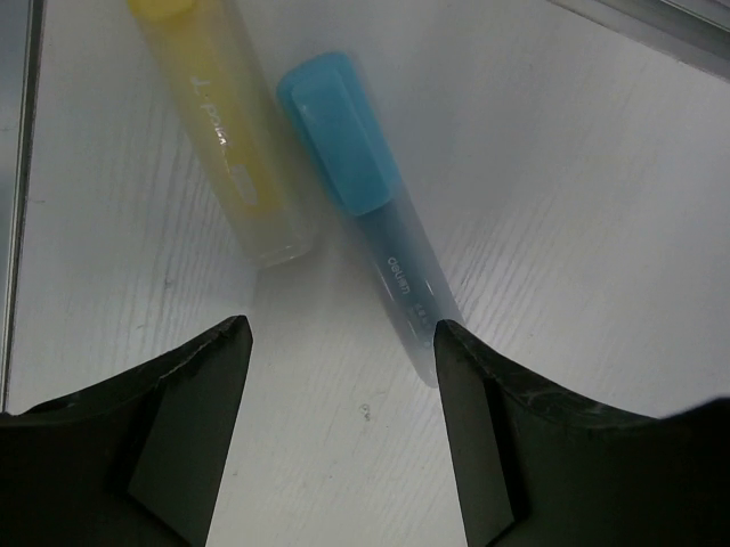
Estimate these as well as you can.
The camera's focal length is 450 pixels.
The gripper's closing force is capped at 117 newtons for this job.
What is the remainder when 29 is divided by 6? It is 5
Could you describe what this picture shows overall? Two translucent pens or markers, one yellow and one blue, lie on a pale surface with faint streaks. Two dark gripper fingers reach in from the bottom corners, and metallic-looking edges show along the left side and at the top right.
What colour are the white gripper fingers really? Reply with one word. Black
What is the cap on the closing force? 117 newtons
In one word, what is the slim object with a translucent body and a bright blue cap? Marker
The blue-capped marker at (365, 217) — depth (mm)? Roughly is fine. About 153 millimetres from the camera.
